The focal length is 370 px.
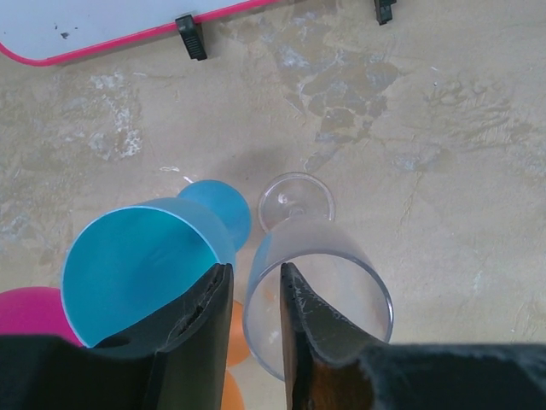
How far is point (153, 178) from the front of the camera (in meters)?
0.332

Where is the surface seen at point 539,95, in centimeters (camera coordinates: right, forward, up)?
(23.0, 31.2, 9.4)

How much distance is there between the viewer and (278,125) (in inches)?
12.66

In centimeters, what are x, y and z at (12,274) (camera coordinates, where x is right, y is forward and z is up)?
(-25.2, 35.1, -6.7)

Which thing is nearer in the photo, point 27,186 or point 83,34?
point 83,34

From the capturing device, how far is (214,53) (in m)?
0.313

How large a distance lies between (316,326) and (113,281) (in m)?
0.165

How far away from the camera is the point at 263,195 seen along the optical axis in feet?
1.090

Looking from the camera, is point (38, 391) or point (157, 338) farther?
point (157, 338)

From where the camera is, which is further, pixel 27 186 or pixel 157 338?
pixel 27 186

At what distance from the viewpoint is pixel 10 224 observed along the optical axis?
0.342 meters

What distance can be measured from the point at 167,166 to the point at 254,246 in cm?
10.7

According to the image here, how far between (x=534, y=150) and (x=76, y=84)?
16.02 inches

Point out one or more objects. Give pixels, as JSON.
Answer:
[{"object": "blue glass", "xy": [138, 273]}, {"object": "clear wine glass", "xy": [334, 265]}]

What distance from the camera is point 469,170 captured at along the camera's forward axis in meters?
0.324

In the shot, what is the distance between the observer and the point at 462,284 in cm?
34.2

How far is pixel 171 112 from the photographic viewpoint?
1.056 ft

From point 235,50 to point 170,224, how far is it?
6.22 inches
